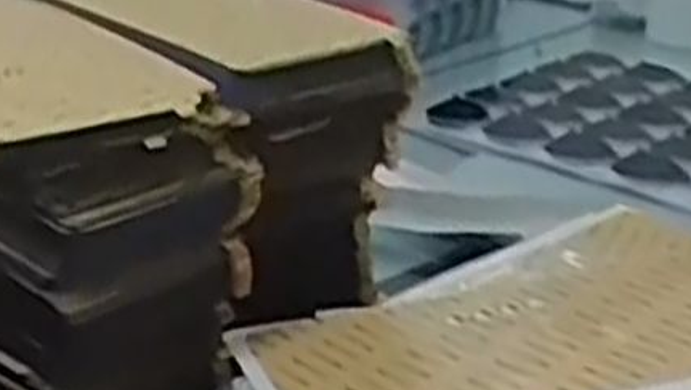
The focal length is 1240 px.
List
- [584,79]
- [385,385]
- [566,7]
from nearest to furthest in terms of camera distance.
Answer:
[385,385]
[584,79]
[566,7]

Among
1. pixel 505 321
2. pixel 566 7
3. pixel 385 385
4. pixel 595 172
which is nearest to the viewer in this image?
pixel 385 385

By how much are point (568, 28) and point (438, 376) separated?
38.12 inches

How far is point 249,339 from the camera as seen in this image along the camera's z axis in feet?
2.317

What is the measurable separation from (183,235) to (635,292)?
10.79 inches

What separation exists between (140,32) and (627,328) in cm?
34.1

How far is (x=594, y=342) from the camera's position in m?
0.702

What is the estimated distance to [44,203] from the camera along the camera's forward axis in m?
0.612

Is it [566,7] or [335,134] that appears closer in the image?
[335,134]

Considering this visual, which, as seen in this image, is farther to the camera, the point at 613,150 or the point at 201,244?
the point at 613,150

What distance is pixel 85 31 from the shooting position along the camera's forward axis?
0.780 m

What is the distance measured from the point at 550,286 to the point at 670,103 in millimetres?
540

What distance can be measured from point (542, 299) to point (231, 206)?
195mm

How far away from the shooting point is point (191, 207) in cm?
66.8

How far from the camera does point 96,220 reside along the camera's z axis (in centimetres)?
63.1

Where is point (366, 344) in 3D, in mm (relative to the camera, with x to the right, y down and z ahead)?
(11, 83, 699)

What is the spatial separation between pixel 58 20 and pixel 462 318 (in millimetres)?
325

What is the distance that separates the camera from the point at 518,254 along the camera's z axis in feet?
2.658

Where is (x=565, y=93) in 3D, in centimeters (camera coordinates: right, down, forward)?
(22.7, -10.5, 130.5)

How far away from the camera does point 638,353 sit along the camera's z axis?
68.6 centimetres

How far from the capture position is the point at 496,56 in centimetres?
148.1

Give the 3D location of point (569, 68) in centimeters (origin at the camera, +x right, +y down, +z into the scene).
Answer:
(24.3, -13.8, 136.9)

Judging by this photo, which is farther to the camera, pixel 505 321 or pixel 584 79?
pixel 584 79
